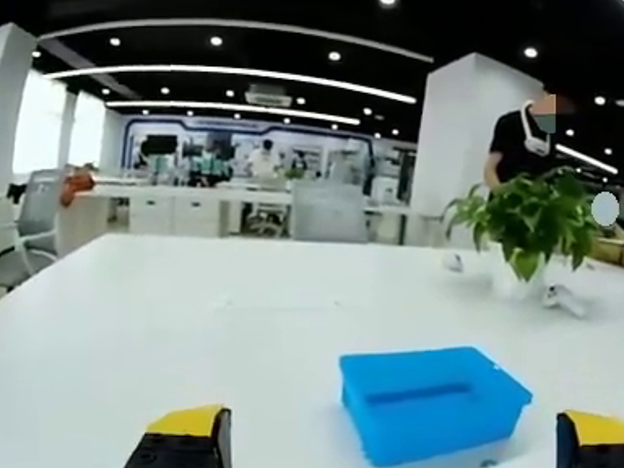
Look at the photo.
does pixel (277,376) sit closer to the lens than pixel (325,47) does
Answer yes or no.
Yes
I'd like the distance from the camera to pixel (460,280). Tell me briefly.
About 0.85m.
Need the closer of pixel (494,75) and pixel (602,281) to the camera. Tell me briefly.
Pretty sure it's pixel (602,281).
Compute the depth of pixel (143,163) in camera coordinates. Tell me briefly.
The depth is 5.42m.
Give the depth of pixel (249,8) relative to the camera. Tell me briefly.
Its depth is about 3.05m.
